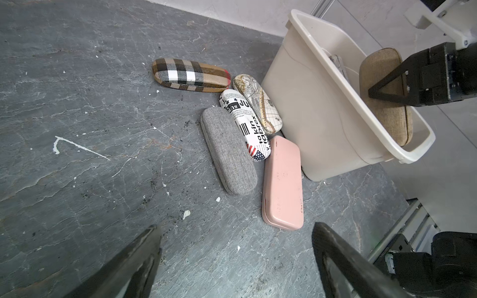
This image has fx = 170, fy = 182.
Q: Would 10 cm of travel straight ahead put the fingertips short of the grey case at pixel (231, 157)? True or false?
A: True
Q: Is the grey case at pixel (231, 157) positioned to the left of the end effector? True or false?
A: True
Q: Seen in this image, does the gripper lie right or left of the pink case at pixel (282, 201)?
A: Left
